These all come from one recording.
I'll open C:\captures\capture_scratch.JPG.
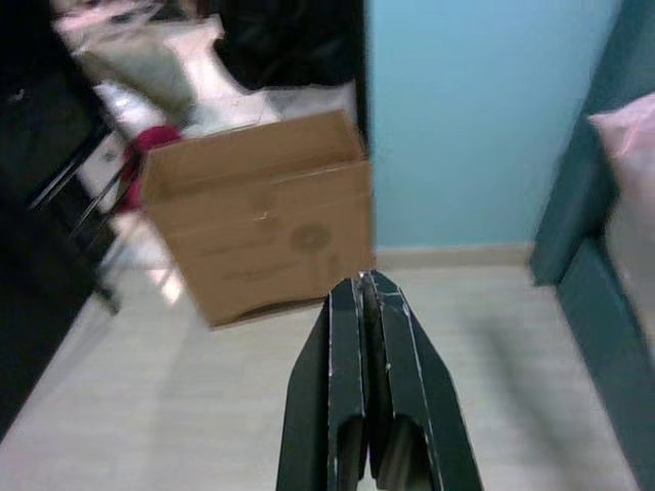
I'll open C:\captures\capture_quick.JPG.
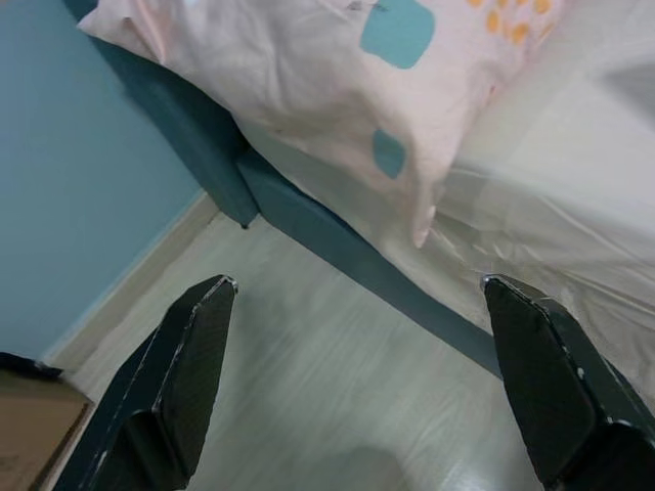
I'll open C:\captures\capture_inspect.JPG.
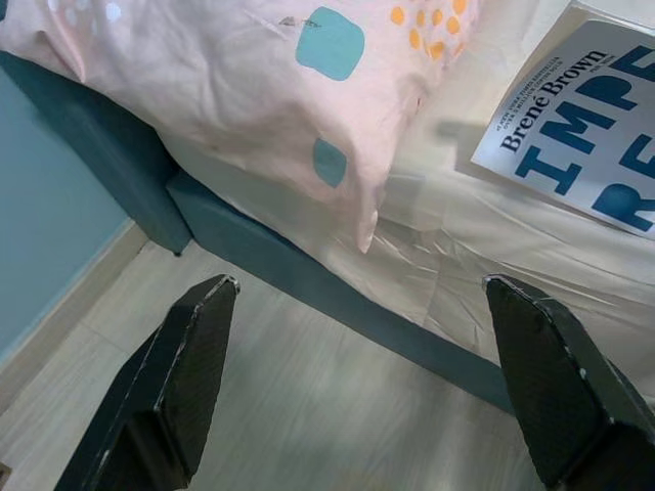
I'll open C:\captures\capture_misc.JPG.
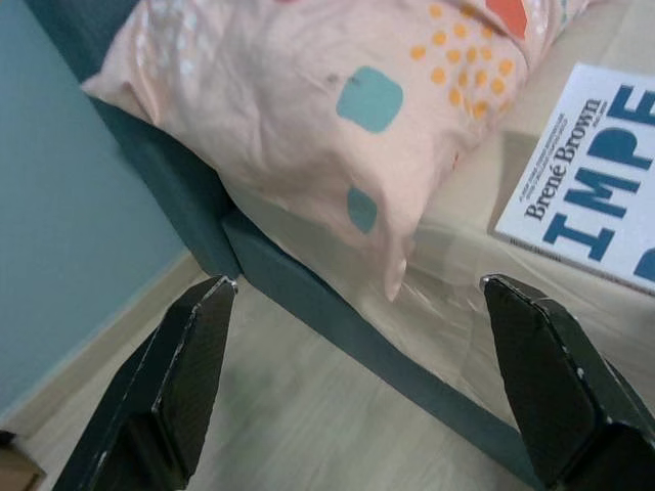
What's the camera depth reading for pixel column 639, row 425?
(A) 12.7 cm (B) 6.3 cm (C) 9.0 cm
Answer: (B)
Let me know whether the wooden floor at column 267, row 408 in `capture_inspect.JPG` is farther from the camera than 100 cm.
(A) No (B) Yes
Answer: (A)
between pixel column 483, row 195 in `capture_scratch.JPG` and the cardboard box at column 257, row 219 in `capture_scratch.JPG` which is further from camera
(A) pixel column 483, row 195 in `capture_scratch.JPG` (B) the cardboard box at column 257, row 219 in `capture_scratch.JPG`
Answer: (A)
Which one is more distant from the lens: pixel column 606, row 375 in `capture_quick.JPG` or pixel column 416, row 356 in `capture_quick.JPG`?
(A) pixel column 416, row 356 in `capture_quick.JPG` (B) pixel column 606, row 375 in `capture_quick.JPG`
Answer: (A)
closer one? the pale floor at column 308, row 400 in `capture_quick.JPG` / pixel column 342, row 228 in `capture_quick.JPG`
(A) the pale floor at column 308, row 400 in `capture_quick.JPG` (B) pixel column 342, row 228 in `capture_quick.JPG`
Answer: (B)
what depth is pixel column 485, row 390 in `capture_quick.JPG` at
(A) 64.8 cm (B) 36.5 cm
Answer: (A)
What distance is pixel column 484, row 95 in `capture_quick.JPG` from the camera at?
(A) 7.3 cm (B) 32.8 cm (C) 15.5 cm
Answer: (B)
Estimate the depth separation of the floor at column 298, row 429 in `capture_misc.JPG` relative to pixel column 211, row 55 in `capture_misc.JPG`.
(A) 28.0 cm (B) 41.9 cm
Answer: (A)
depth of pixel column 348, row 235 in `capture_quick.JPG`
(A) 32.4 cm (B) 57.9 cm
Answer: (B)
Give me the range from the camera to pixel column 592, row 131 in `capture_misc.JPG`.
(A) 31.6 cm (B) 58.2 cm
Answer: (A)
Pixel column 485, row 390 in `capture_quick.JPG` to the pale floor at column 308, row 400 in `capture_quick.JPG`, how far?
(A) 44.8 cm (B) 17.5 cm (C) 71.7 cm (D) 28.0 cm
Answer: (D)
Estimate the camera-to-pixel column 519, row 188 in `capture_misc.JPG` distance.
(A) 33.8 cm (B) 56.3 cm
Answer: (A)
